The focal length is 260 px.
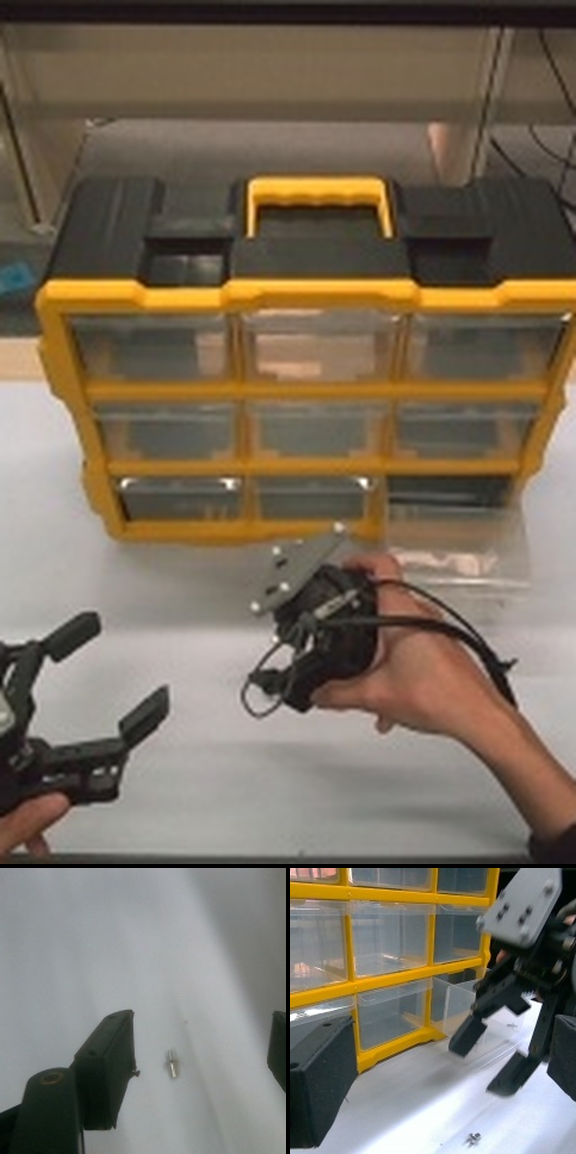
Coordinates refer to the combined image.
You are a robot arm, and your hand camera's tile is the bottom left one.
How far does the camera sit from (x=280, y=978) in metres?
0.179

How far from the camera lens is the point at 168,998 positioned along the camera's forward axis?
0.181m

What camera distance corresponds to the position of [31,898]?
0.699 feet

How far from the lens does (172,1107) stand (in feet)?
0.526

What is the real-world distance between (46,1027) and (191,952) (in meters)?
0.113

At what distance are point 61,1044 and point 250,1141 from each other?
13.4cm

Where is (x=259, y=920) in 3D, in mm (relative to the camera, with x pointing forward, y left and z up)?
(194, -92, 72)

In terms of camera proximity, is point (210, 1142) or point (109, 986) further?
point (109, 986)

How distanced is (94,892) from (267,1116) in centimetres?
20.6

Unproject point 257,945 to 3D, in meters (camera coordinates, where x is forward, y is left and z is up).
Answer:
(0.188, -0.087, 0.051)

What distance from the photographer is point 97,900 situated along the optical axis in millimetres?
208

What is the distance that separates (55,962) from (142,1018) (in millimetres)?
76

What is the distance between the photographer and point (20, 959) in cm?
19.8

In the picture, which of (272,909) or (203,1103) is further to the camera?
(272,909)

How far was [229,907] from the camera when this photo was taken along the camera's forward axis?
0.199 metres

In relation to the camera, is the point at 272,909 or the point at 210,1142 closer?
the point at 210,1142

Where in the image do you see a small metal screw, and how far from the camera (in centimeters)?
[173,1065], 16.7 centimeters

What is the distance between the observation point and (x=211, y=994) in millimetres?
179
